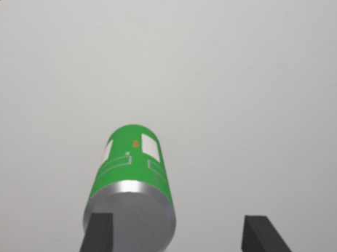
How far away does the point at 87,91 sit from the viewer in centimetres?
27.5

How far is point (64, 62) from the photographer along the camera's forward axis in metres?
0.27

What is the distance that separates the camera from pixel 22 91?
0.882ft

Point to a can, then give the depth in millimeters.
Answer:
[134, 194], 159 millimeters

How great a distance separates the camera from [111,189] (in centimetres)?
15.9

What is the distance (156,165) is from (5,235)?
0.21 metres

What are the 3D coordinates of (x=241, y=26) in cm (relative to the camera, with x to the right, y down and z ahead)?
(6.4, -9.0, 27.4)

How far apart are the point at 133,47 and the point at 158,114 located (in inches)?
2.63

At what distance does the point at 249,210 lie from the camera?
1.058 feet

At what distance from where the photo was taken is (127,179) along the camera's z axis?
0.16 metres

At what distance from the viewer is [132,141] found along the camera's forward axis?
230mm

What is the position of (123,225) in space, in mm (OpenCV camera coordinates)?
(-25, 55, 164)

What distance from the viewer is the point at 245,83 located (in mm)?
288
